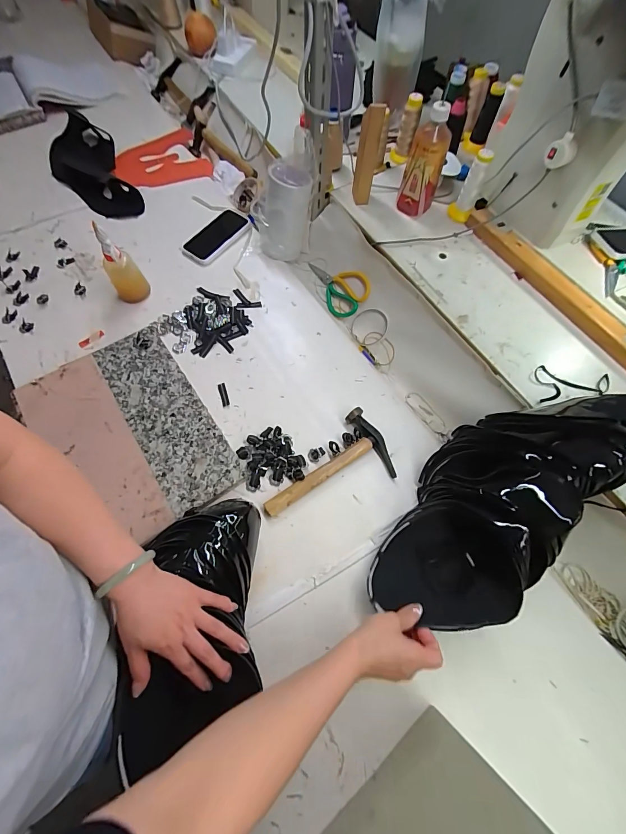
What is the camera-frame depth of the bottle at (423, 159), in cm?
69.8
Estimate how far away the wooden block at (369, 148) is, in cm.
70.5
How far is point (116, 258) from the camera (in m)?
0.69
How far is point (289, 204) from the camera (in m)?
0.72
